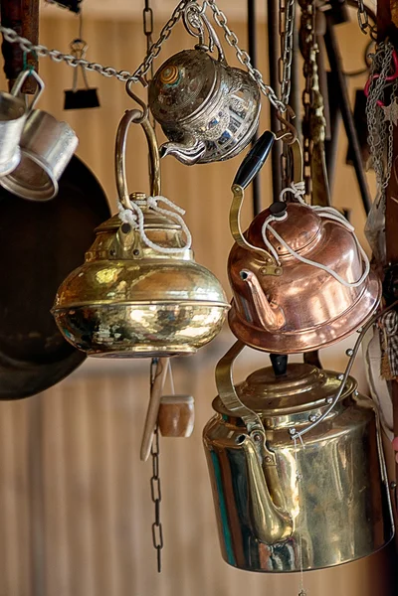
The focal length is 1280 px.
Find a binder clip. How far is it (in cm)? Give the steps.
Location: (83, 93)
Endpoints: (78, 39), (82, 108)
Size in pixels = √((82 - 78)² + (108 - 39)²) = 69 px
Physical size ≈ 9.2 cm
Depth = focal length × physical size / size in pixels = 1280 × 9.2 / 69 = 170.7 cm
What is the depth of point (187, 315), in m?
1.083
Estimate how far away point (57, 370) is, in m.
1.699
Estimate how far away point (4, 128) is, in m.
1.003
